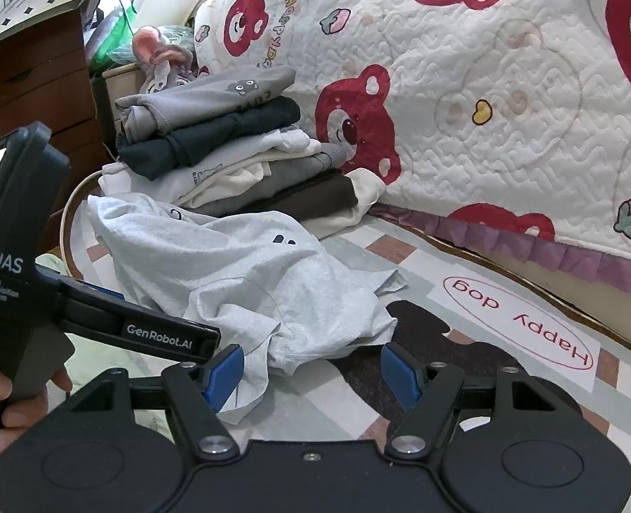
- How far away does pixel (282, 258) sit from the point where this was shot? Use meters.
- 0.391 meters
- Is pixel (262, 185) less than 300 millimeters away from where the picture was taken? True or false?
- False
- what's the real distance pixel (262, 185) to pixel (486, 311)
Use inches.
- 15.3 inches
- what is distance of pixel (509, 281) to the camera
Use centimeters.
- 46.5 centimeters
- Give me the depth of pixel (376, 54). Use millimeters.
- 573 millimeters
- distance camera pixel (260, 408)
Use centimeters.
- 29.9 centimeters
